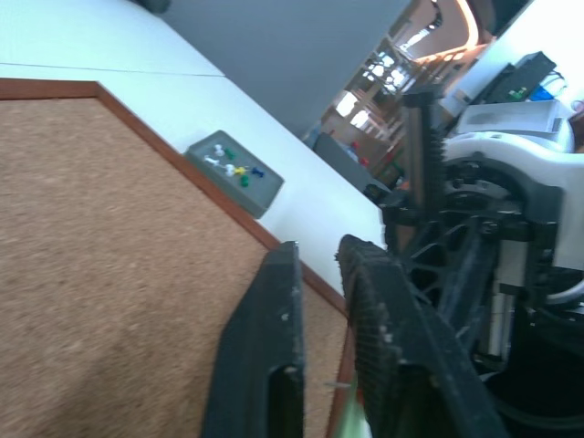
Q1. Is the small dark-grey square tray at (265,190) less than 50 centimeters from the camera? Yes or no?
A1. Yes

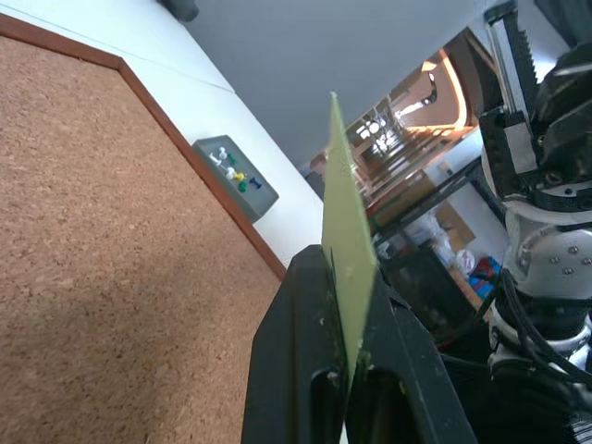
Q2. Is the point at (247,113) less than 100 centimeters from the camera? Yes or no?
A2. Yes

